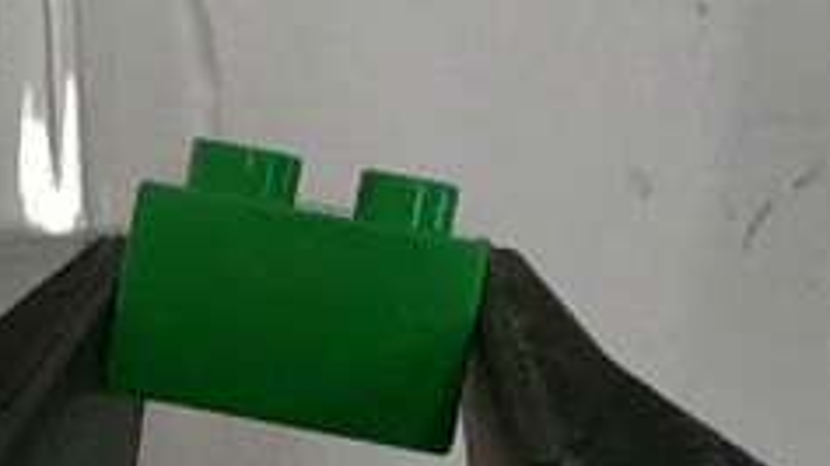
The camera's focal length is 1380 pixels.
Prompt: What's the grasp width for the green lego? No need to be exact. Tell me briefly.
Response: Around 2 centimetres across.

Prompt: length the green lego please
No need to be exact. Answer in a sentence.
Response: I'd put the green lego at 3 centimetres.

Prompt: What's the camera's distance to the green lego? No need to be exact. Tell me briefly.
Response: 12 centimetres, roughly.

